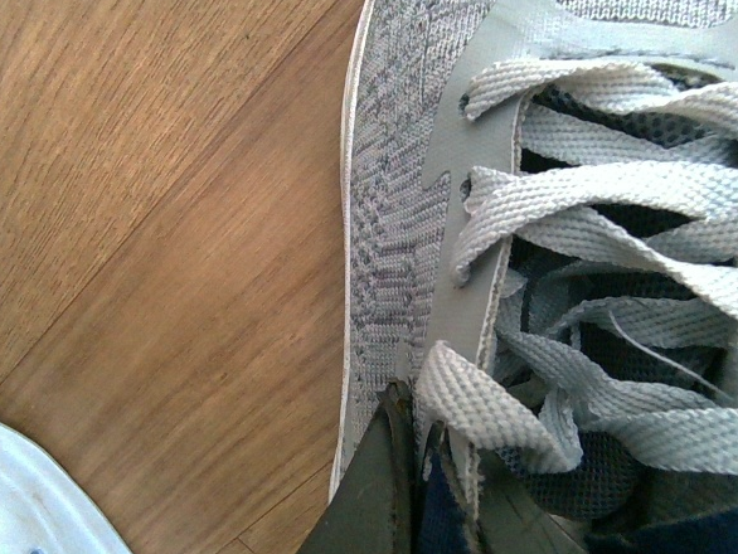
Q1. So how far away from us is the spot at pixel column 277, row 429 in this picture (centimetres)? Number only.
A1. 17.6

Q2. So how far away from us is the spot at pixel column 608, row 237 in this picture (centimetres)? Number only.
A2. 6.9

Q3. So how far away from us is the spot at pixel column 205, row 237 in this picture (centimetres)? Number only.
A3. 16.4

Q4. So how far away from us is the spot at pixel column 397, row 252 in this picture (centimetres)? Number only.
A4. 10.5

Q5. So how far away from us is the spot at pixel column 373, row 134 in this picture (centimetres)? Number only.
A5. 12.6

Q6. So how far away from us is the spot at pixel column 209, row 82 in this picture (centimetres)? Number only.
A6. 15.4

